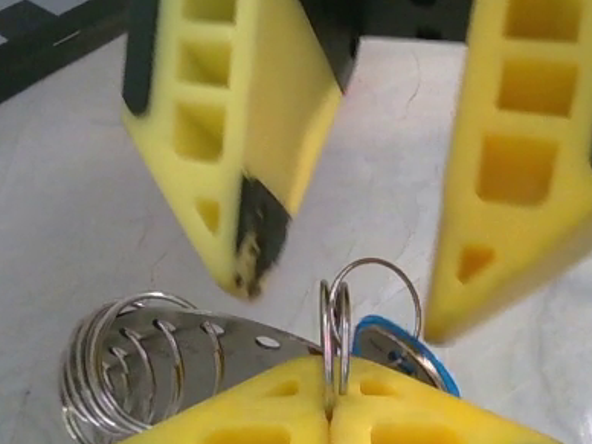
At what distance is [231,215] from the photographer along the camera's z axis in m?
0.10

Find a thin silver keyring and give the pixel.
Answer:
(337, 318)

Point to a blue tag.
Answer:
(414, 345)

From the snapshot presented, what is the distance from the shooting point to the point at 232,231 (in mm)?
100

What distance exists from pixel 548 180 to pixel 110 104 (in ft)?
1.25

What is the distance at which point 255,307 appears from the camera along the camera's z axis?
309mm

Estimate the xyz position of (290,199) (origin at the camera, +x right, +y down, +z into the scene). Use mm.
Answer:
(-1, -5, 120)

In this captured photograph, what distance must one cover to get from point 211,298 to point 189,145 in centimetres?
21.5

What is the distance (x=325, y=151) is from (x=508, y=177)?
0.29 metres

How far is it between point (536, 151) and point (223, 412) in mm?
55

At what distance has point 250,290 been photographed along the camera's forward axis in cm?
10.7

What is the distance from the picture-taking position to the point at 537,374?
0.28 metres

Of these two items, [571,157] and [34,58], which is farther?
[34,58]

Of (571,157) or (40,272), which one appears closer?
(571,157)

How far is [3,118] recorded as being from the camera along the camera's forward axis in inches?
16.31

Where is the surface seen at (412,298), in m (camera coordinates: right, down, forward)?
(0.060, 0.039, 0.308)

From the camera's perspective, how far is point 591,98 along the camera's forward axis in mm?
79

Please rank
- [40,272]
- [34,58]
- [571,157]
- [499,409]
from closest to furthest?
[571,157], [499,409], [40,272], [34,58]

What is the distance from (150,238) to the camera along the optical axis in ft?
1.12
